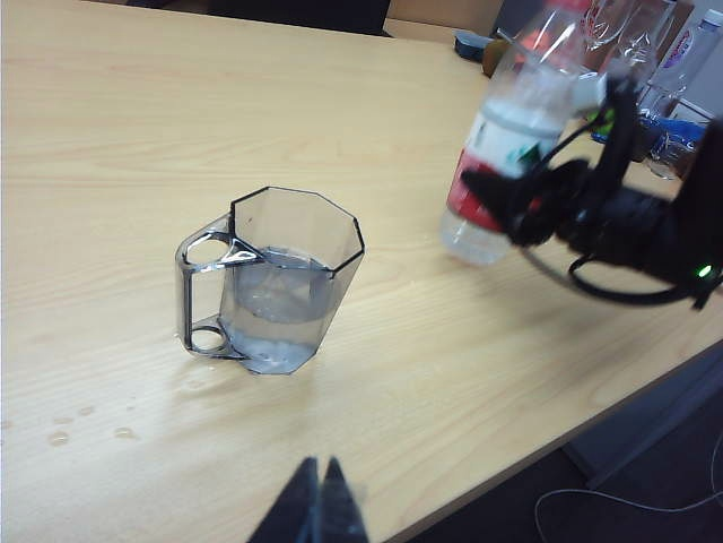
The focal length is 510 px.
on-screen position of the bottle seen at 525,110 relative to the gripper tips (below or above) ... above
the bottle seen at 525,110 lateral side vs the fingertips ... right
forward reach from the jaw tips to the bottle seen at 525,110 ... 34.2 cm
